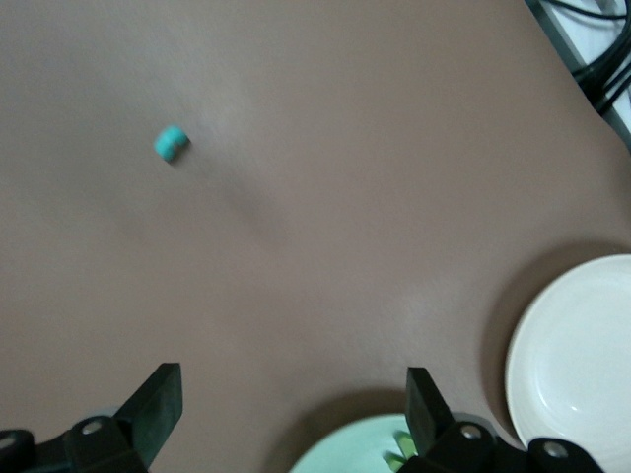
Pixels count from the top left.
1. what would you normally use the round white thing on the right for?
it's normally used for serving or holding food.
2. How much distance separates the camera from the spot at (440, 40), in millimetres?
Looks like 301 mm.
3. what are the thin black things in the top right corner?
black cables
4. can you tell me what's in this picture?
a brownish surface seen from above with a small teal object, a white dish, part of a mint green dish, some black cables in the corner, and two black gripper fingers at the bottom.
